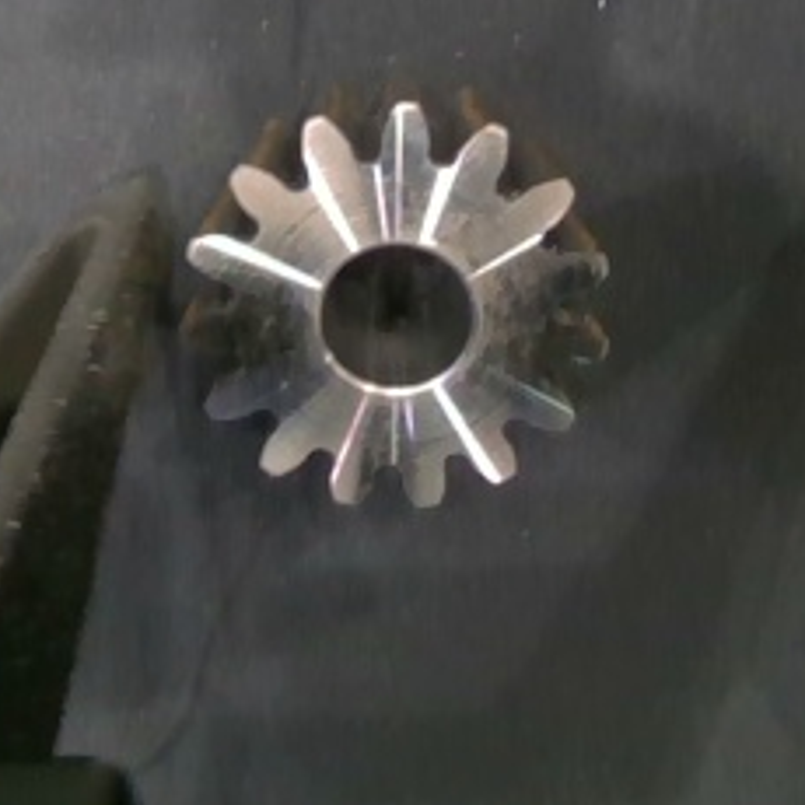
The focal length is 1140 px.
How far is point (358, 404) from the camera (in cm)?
11.1
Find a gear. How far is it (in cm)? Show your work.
Location: (400, 281)
Opposite edges: (247, 324), (595, 283)
Size in the image = √((595 - 247)² + (324 - 283)²) = 350 px
Real size ≈ 3.3 cm
Distance = focal length × real size / size in the image = 1140 × 3.3 / 350 = 10.7 cm
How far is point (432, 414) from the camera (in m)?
0.112
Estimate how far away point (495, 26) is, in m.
0.127
